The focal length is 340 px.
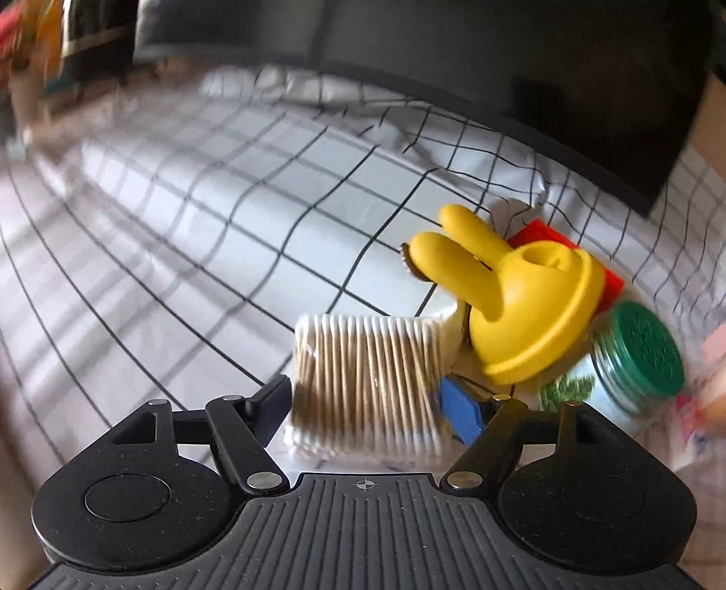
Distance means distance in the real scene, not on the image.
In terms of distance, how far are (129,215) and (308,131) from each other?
166 mm

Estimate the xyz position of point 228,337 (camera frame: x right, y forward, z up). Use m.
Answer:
(-0.078, 0.181, -0.019)

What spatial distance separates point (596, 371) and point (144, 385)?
9.48 inches

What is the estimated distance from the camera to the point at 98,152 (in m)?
0.242

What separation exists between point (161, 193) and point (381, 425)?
0.772 feet

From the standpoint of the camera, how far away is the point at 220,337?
0.180 m

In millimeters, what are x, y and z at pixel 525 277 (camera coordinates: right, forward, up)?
(81, 159, 13)

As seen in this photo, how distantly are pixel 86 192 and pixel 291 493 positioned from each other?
33.9 cm

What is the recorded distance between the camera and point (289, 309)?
197mm

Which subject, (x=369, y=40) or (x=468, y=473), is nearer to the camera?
(x=468, y=473)

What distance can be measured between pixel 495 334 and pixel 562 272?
0.160 ft

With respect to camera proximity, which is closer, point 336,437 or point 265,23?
point 336,437

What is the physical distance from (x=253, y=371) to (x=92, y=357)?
105 mm

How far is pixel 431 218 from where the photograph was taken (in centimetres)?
22.7

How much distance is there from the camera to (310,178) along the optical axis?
23.4 cm

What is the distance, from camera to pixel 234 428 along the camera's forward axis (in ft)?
0.260

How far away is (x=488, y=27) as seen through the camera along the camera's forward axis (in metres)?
0.202

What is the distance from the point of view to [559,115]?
0.226 meters

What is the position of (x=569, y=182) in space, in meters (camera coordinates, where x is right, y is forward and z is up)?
(0.232, 0.318, 0.137)

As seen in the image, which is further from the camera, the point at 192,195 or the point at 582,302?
the point at 192,195

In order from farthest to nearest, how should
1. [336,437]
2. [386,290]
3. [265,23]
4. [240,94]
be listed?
[240,94] > [265,23] > [386,290] > [336,437]

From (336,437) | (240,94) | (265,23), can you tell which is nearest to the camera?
(336,437)

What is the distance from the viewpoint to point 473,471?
0.209ft
